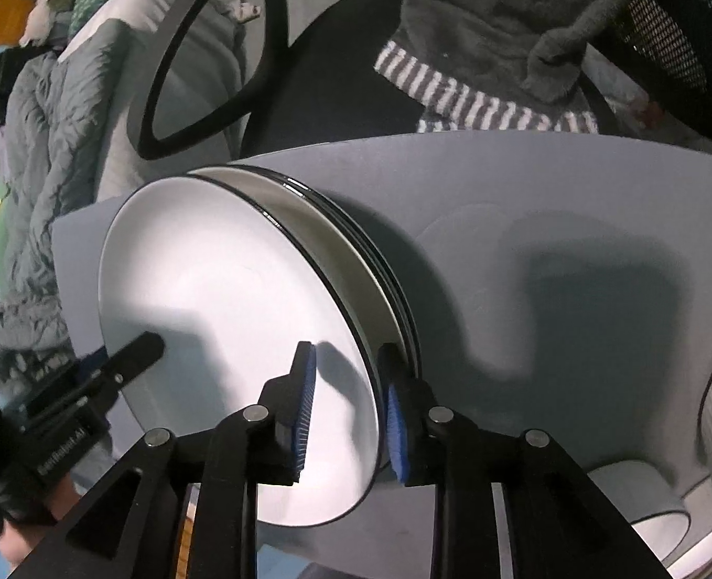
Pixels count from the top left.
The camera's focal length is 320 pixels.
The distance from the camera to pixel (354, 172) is 12.7 cm.
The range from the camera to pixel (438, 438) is 7.1 cm.
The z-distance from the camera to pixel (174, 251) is 13.5 cm.
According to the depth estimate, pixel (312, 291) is 12.2 cm from the camera.
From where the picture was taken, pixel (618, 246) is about 9.8 cm away.
